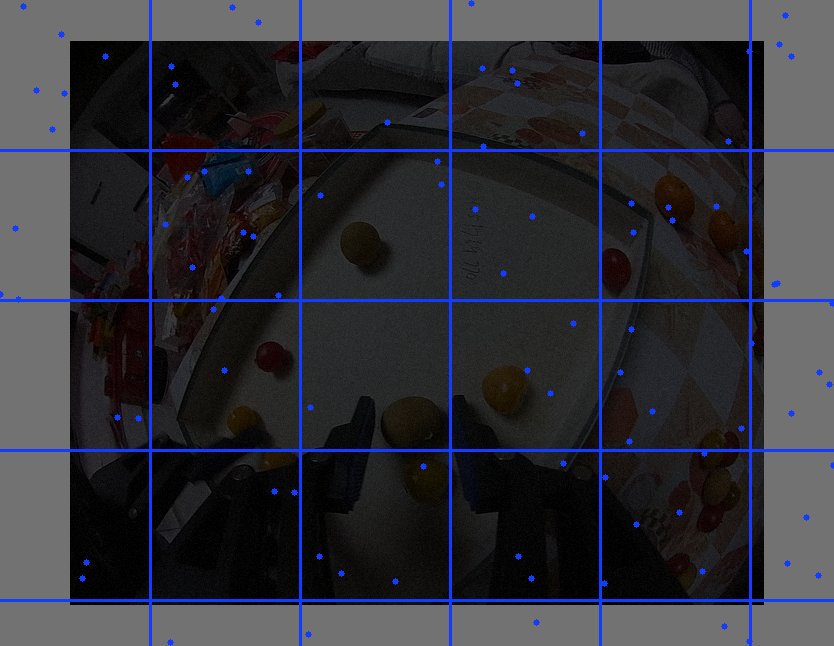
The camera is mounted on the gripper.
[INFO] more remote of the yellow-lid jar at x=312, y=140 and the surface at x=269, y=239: The yellow-lid jar at x=312, y=140.
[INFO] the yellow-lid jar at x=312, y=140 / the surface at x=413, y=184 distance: 13.0 in.
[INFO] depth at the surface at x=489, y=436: 3.6 in.
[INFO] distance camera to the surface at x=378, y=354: 5.7 in.
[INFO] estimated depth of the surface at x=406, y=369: 5.5 in.
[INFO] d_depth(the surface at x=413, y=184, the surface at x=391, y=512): 2.1 in.
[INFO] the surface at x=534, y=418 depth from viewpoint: 4.6 in.
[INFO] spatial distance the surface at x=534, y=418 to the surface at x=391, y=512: 3.5 in.
